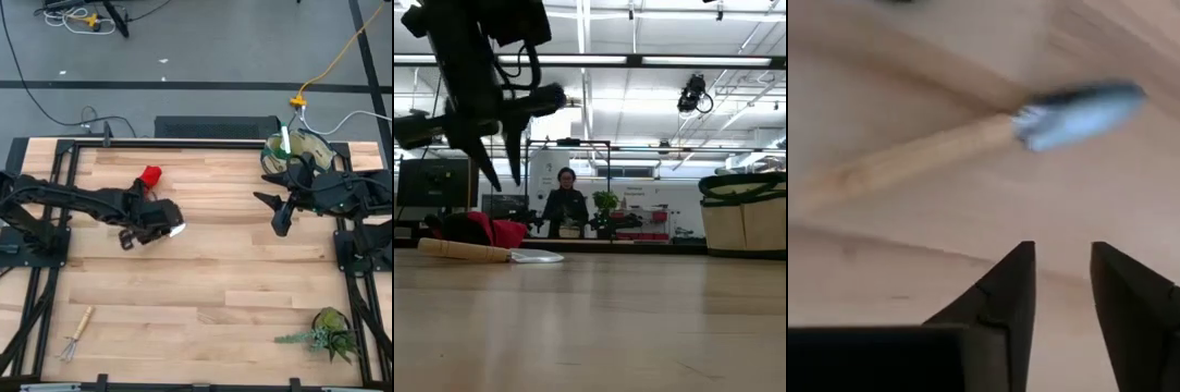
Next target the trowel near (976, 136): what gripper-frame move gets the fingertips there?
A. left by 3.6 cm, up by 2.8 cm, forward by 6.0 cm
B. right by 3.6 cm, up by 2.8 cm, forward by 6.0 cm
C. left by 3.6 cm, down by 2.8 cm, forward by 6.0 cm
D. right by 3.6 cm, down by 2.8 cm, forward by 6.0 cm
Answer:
A.
